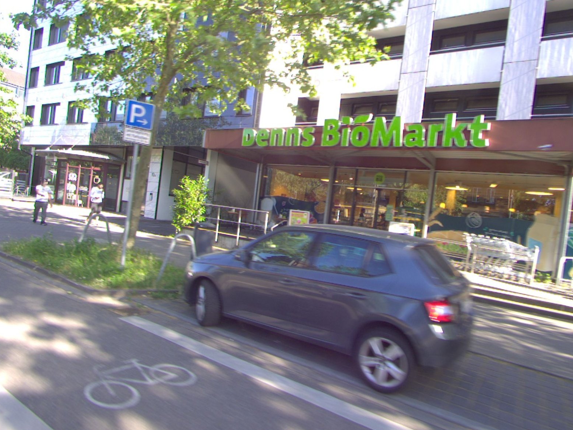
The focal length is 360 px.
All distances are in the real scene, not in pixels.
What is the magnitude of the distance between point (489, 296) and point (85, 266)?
8.62 metres

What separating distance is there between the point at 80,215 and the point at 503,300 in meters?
20.8

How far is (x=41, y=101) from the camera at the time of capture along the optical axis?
2977 cm

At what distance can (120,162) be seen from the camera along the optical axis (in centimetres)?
2464

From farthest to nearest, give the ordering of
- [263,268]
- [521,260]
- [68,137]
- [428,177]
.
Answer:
[68,137] → [428,177] → [521,260] → [263,268]

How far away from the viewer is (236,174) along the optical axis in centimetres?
2804

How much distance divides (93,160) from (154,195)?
5.42 meters

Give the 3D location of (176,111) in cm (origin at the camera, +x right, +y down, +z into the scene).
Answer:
(-171, -155, 578)

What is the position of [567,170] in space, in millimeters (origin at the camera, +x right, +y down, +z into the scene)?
(8226, -1250, 10153)

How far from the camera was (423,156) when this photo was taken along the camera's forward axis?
1031cm

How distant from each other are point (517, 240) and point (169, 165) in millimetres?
19249

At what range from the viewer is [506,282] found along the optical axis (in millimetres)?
9602

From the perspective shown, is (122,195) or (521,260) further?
(122,195)

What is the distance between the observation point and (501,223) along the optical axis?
1129cm

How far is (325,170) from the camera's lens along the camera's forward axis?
52.0ft

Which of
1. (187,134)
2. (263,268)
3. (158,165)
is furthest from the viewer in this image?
(158,165)

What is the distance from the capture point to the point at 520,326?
6.32 meters

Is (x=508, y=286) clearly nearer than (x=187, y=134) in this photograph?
Yes

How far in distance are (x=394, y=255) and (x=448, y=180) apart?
11940 millimetres

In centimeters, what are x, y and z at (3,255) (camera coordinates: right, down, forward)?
(-570, 79, 765)

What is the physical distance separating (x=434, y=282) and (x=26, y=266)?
7.14 m

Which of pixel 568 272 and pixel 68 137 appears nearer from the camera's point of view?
pixel 568 272

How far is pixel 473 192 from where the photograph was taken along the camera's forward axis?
16538 millimetres
